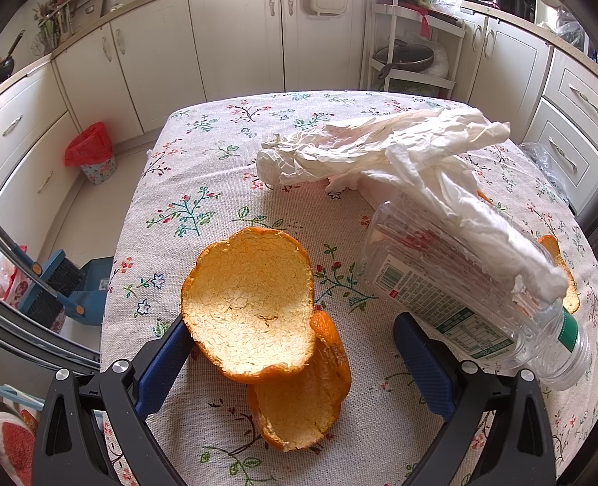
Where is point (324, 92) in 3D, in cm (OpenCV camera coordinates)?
(3.5, -20.2, 27.9)

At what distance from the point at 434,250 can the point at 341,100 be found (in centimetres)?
25.8

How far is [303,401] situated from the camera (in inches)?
3.01

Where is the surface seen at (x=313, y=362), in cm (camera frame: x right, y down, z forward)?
(0.6, 4.4, 8.2)

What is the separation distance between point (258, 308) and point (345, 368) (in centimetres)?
4.2

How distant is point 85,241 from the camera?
671 millimetres

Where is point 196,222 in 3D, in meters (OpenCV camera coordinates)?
(-0.066, -0.013, 0.148)

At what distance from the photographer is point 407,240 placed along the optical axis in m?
0.082

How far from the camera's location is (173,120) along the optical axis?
23.6 centimetres

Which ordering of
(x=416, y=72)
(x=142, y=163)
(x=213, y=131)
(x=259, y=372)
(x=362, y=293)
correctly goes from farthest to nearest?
(x=142, y=163) > (x=416, y=72) > (x=213, y=131) > (x=362, y=293) > (x=259, y=372)

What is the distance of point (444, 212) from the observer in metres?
0.061

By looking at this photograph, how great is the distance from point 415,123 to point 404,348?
10.3 cm

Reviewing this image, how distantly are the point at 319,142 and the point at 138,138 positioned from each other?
128.1 cm

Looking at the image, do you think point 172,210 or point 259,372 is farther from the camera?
point 172,210

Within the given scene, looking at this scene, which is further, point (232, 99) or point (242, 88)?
point (242, 88)

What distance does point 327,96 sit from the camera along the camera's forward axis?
0.880ft

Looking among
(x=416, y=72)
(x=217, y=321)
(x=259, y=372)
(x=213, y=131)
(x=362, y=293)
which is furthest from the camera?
(x=416, y=72)

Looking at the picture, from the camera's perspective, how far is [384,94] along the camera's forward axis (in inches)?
11.17

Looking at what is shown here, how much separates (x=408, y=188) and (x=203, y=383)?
116 mm

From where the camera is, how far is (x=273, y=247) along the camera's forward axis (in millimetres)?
111

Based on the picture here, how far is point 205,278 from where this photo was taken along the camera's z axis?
104 mm

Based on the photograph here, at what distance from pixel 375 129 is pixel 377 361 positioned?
114 millimetres
